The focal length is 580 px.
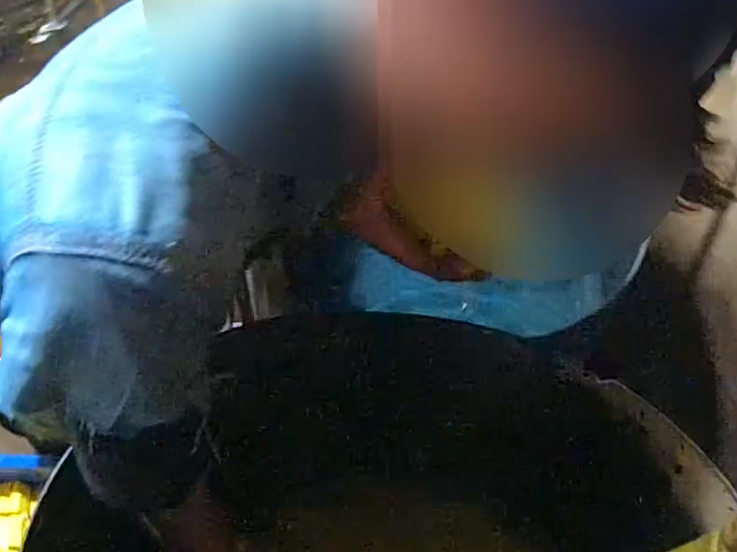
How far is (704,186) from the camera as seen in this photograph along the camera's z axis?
256 millimetres

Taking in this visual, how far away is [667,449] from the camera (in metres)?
0.427

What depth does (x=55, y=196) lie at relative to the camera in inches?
8.93

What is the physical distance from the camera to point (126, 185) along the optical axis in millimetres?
229

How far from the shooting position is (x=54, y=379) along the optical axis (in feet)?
0.836
